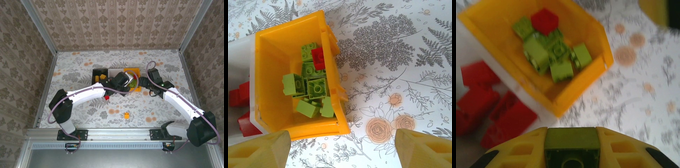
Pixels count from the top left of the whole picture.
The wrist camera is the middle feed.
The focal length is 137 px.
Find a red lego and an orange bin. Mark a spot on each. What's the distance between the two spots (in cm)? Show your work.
Red lego: at (319, 57), depth: about 22.7 cm
Orange bin: at (277, 45), depth: about 24.2 cm
Difference across the image: about 8.3 cm
Depth difference = 24.2 - 22.7 = 1.5 cm
Straight-line distance = sqrt(difference across the image^2 + depth difference^2) = sqrt(8.3^2 + 1.5^2) = 8.4 cm
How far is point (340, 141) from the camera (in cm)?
22.8
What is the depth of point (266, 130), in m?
0.200
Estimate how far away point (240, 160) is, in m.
0.058
